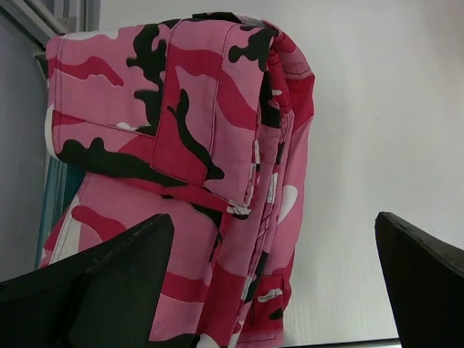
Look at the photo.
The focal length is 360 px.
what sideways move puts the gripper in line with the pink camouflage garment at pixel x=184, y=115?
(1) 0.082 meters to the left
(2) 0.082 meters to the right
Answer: (1)
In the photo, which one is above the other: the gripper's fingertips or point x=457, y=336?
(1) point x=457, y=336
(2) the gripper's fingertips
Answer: (2)
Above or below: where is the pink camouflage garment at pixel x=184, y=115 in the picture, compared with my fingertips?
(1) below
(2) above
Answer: (2)
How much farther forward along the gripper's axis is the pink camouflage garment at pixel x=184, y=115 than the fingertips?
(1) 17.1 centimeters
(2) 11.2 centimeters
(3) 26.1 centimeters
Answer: (1)
